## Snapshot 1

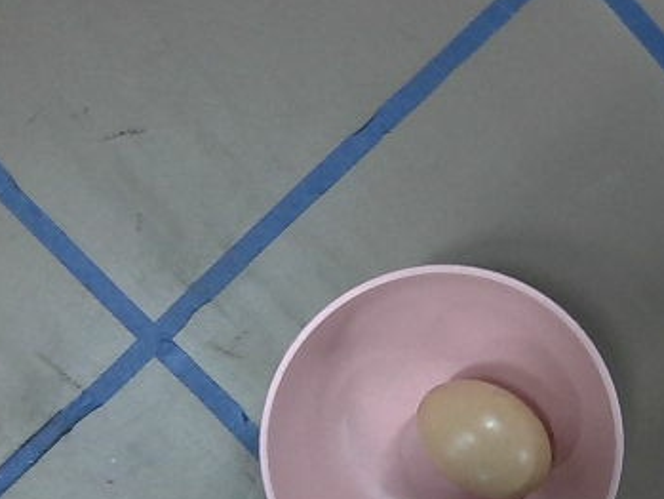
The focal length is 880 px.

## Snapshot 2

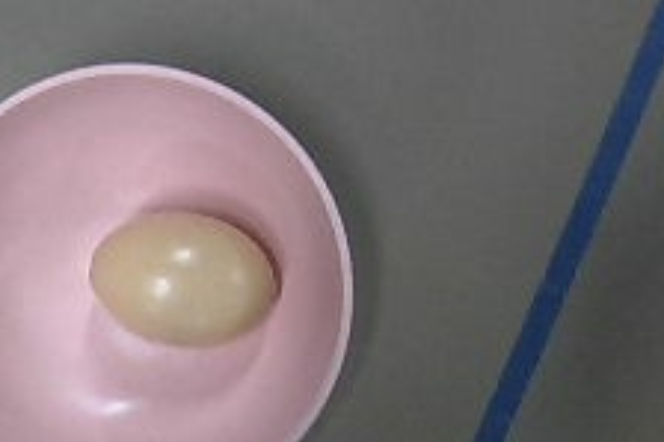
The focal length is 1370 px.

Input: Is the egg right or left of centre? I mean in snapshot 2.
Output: left
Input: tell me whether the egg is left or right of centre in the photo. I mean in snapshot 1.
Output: right
